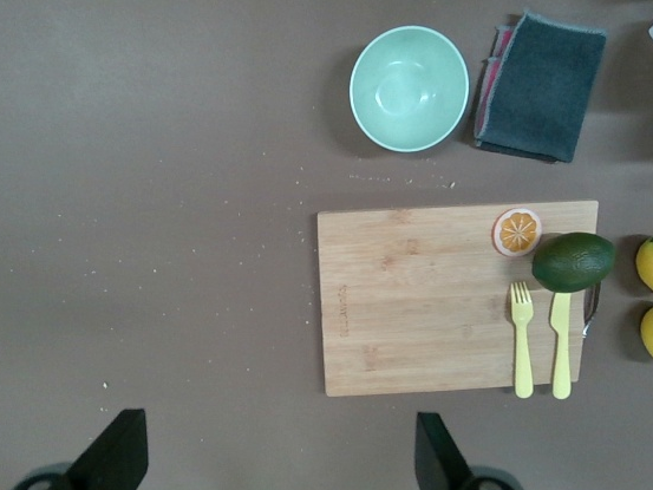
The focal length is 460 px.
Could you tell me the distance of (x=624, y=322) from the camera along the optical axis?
0.59 meters

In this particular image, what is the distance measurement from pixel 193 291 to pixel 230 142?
18.6 centimetres

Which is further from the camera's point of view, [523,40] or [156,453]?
[156,453]

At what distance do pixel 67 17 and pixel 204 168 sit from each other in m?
0.21

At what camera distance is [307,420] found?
0.60 meters

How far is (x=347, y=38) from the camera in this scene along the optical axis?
19.70 inches

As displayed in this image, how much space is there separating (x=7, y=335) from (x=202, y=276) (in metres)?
0.26

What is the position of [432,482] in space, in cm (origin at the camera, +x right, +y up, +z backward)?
(2.9, -6.6, -12.5)

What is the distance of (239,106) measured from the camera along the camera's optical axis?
1.678 feet

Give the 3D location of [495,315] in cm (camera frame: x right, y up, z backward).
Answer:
(20.8, -8.8, -56.6)

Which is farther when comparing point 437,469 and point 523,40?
point 523,40

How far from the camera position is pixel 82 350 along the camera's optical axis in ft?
1.87

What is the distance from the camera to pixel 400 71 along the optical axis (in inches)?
19.51

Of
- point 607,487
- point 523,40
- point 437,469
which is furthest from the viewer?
point 607,487

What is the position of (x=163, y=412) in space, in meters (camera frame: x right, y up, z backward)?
(-0.217, -0.223, -0.594)

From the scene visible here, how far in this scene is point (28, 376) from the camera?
0.57 m

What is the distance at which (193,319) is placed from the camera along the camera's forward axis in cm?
56.6

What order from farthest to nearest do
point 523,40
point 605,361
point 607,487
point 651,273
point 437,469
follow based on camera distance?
point 607,487 → point 605,361 → point 651,273 → point 523,40 → point 437,469

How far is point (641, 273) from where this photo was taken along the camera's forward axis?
554 mm

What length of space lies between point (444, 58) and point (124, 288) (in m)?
0.45

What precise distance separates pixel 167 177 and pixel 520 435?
1.874 feet

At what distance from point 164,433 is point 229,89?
0.45 meters

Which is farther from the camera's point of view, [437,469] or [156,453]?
[156,453]
